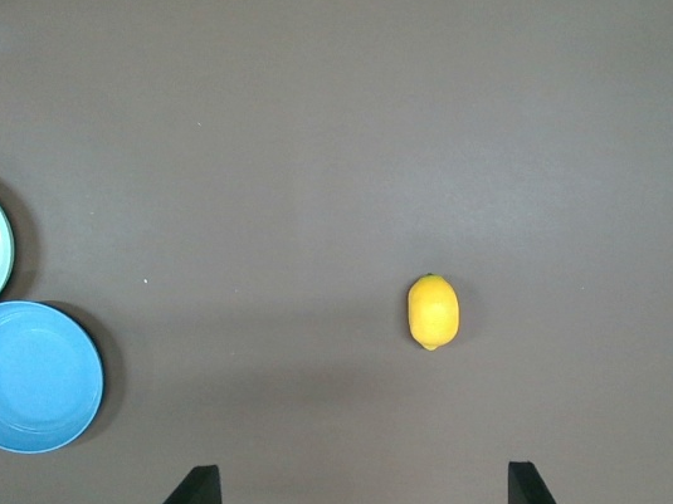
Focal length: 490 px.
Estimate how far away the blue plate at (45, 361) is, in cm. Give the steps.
Physical size ≈ 19.0 cm
Opposite edges: (47, 306), (47, 450)
Size in the image = 450 - 306 = 144 px
Distance from the camera = focal length * physical size / size in the image = 490 * 19.0 / 144 = 64.7 cm
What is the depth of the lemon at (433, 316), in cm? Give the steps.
Physical size ≈ 8.7 cm
Opposite edges: (431, 274), (436, 348)
Size in the image = sqrt((436 - 431)^2 + (348 - 274)^2) = 74 px
Distance from the camera = focal length * physical size / size in the image = 490 * 8.7 / 74 = 57.6 cm
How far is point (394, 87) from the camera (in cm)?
59.3
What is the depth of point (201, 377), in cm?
63.5
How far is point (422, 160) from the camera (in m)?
0.60
